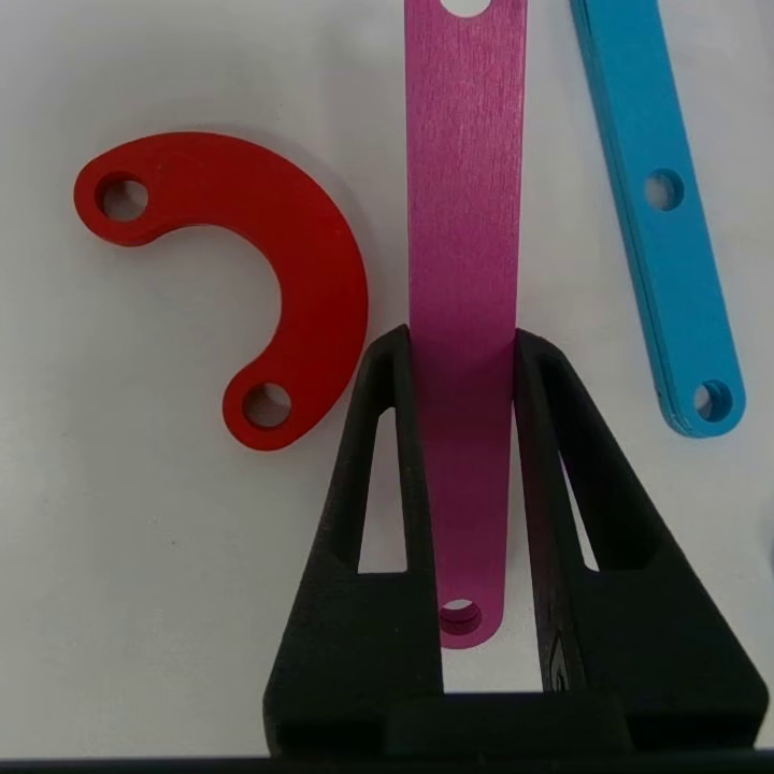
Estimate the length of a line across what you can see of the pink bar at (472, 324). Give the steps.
Actual span ≈ 1.8 cm
Edge pixels: (410, 324), (514, 324)
Apparent span = 514 - 410 = 104 px
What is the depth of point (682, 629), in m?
0.07
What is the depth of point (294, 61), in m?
0.15
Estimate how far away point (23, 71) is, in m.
0.14
